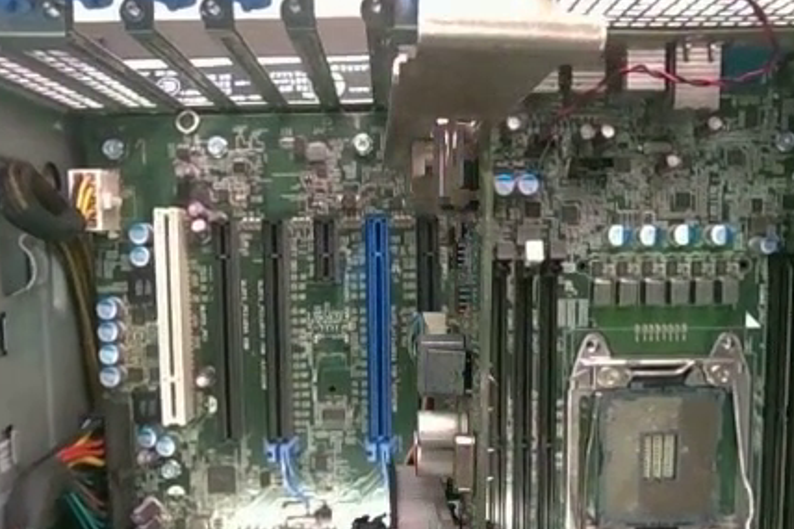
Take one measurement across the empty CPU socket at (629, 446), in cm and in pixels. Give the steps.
Physical size ≈ 7.4 cm
Edges: (566, 446), (744, 446)
Apparent size = 744 − 566 = 178 px
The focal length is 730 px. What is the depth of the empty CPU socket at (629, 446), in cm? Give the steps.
Depth = focal length × physical size / apparent size = 730 × 7.4 / 178 = 30.3 cm
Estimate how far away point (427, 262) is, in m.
0.288
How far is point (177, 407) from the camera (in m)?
0.290
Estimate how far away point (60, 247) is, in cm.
27.6
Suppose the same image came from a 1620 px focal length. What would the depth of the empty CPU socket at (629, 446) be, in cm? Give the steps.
Depth = focal length × physical size / apparent size = 1620 × 7.4 / 178 = 67.3 cm
